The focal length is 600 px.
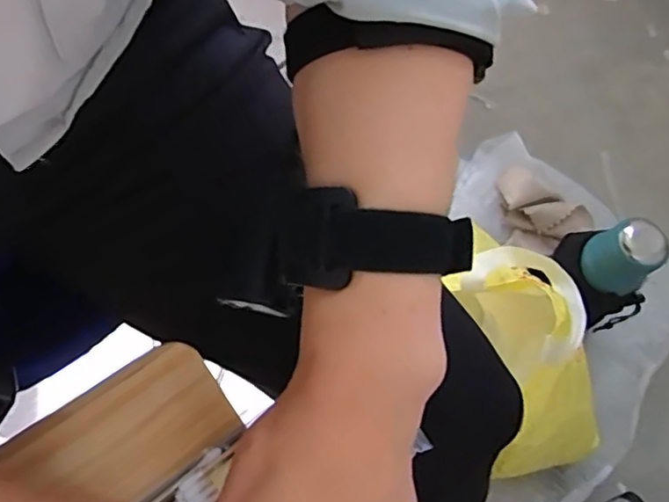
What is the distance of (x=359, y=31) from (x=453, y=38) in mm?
33

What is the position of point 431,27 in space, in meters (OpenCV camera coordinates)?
(0.033, -0.076, 0.203)

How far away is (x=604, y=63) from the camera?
3.687ft

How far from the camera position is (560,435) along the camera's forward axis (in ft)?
2.139

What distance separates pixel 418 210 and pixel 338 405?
73 millimetres

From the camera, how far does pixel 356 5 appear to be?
0.657 ft

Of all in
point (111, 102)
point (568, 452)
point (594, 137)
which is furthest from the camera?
point (594, 137)

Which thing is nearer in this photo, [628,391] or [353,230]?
[353,230]

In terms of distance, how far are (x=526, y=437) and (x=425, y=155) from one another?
0.481 meters

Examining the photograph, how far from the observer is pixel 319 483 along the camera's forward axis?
0.204 m

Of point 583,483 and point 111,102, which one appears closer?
point 111,102

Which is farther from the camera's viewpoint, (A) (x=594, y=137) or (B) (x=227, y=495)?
(A) (x=594, y=137)

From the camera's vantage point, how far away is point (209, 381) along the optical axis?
29.3cm

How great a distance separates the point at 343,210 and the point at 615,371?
0.781 meters

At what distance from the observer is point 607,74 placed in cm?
110.6

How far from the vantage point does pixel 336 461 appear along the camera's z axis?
205 mm

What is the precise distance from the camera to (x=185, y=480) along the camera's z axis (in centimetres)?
27.1

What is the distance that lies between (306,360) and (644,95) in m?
1.073

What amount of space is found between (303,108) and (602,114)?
1036 mm

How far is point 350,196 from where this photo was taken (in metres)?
0.208

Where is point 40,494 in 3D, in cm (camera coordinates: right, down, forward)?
(-11.8, 9.8, 24.3)

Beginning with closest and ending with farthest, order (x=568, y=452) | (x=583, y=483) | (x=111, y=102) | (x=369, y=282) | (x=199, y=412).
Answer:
(x=369, y=282) < (x=199, y=412) < (x=111, y=102) < (x=568, y=452) < (x=583, y=483)

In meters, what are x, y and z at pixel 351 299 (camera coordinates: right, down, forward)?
(0.006, 0.016, 0.205)
